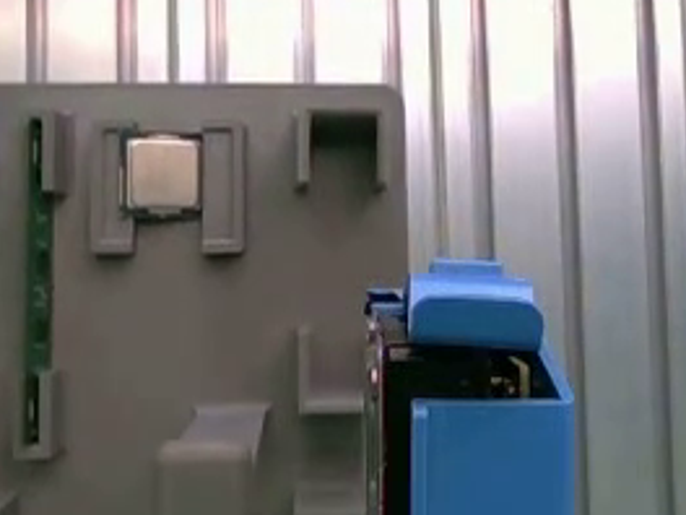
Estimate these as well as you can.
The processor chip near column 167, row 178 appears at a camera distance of 44 centimeters.
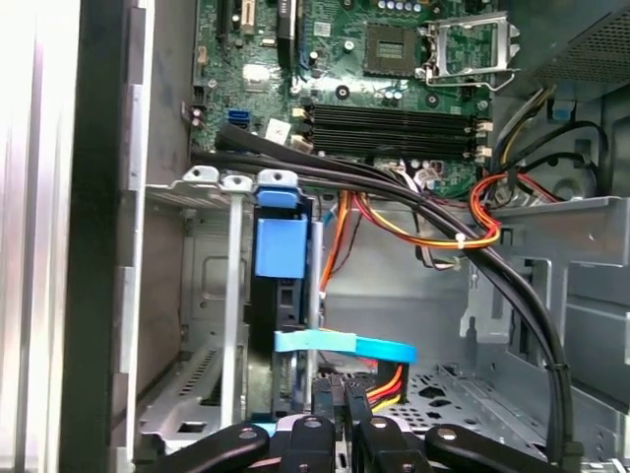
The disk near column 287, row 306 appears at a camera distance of 18 centimeters.
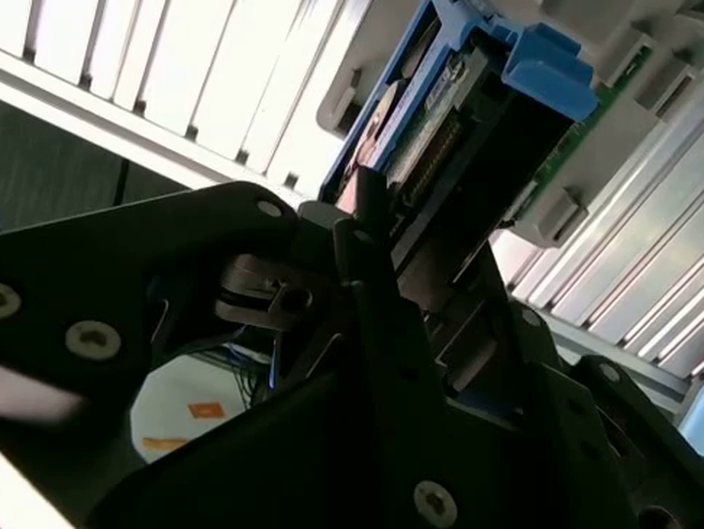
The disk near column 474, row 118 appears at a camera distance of 12 centimeters.
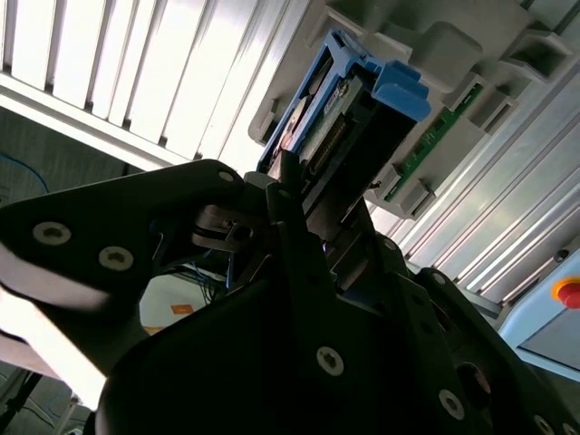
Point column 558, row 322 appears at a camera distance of 44 centimeters.
